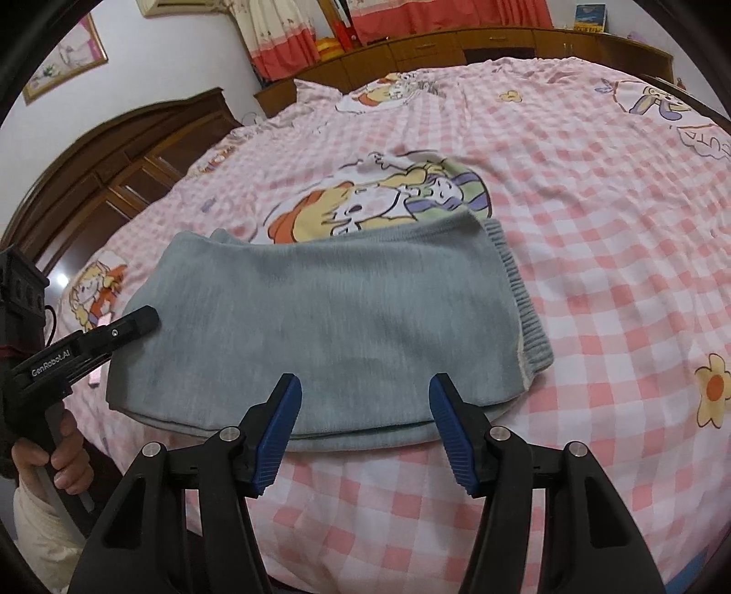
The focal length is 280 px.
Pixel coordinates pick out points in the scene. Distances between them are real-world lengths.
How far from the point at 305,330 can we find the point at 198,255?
13.9 centimetres

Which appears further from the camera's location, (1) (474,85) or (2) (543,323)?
(1) (474,85)

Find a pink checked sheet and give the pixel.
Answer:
(617, 206)

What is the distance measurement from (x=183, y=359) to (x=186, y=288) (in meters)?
0.065

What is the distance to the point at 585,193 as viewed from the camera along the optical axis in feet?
0.651

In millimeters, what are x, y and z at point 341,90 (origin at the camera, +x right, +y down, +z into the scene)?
(-189, -1670, 1690)

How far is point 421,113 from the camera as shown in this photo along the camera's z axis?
1.398 feet

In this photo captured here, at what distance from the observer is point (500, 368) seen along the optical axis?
0.134m

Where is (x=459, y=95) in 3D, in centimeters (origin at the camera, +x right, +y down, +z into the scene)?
(18.4, -41.9, 41.9)

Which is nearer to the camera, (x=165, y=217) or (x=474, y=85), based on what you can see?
(x=474, y=85)

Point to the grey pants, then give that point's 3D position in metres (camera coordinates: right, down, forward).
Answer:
[343,320], at (-0.015, 0.009, 0.186)

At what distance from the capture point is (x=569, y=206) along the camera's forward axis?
20.2 centimetres

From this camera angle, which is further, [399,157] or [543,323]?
[399,157]

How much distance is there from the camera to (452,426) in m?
0.085

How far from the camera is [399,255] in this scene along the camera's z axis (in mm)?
197

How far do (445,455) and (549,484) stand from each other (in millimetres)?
82

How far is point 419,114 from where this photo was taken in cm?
42.4

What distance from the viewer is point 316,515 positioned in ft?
0.448

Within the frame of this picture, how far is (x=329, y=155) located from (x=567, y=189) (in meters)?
0.385

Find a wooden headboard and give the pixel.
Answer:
(114, 169)
